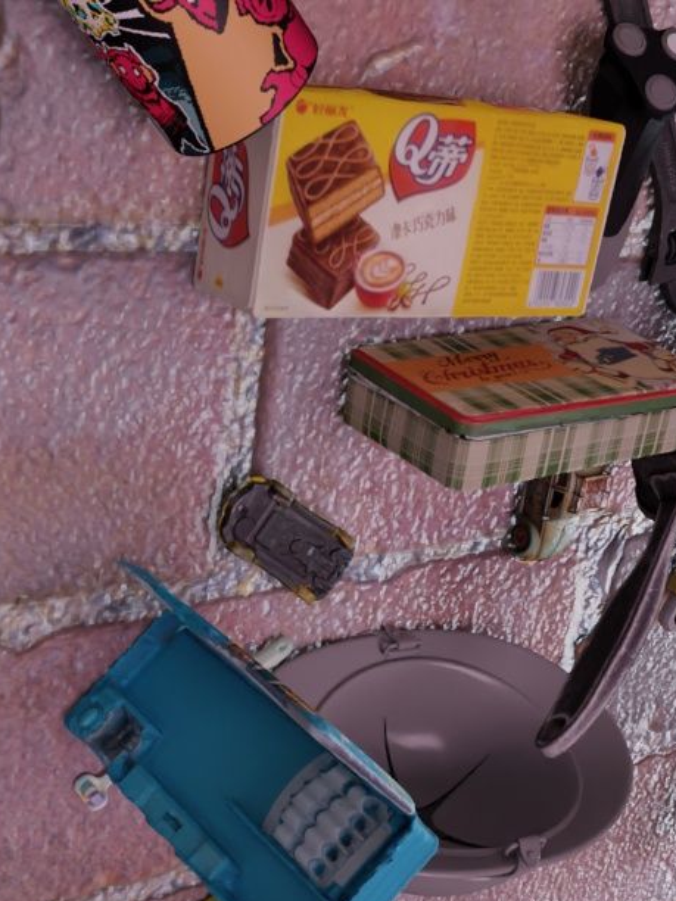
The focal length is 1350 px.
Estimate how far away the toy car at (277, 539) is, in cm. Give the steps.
Opposite edges: (223, 497), (343, 576)
Actual size ~ 8.2 cm
Apparent size = sqrt((343 - 223)**2 + (576 - 497)**2) = 144 px
Depth = focal length * actual size / apparent size = 1350 * 8.2 / 144 = 76.9 cm
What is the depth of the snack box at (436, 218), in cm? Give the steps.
Opposite edges: (203, 193), (602, 234)
Actual size ~ 21.2 cm
Apparent size = sqrt((602 - 203)**2 + (234 - 193)**2) = 401 px
Depth = focal length * actual size / apparent size = 1350 * 21.2 / 401 = 71.4 cm
